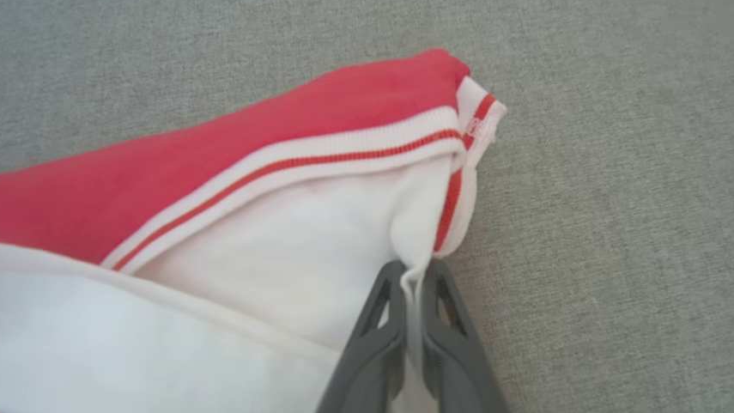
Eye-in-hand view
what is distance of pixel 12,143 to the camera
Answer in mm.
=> Pixel 12,143 sits about 186 mm away.
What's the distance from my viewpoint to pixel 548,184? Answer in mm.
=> Somewhere near 149 mm.
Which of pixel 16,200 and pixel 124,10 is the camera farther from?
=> Pixel 124,10.
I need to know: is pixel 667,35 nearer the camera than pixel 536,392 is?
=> No
